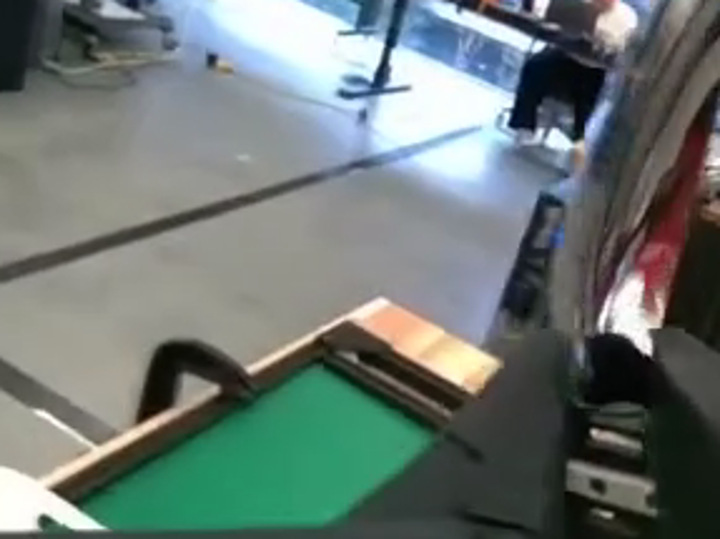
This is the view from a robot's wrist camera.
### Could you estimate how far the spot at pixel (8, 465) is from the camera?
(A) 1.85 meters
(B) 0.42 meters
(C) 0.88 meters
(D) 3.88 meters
A

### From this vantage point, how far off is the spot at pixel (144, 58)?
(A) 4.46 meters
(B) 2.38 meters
A

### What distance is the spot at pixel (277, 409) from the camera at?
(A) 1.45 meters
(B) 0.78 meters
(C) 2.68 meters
B

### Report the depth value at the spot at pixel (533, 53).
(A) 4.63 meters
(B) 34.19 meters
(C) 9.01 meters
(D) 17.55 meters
A

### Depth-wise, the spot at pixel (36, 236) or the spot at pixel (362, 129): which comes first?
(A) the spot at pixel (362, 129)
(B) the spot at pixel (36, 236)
B

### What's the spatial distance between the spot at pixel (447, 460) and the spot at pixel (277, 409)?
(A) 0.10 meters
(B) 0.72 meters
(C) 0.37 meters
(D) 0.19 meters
B

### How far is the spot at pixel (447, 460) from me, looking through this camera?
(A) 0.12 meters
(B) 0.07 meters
B

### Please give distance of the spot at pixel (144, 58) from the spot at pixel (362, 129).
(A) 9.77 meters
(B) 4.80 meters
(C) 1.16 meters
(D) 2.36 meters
C

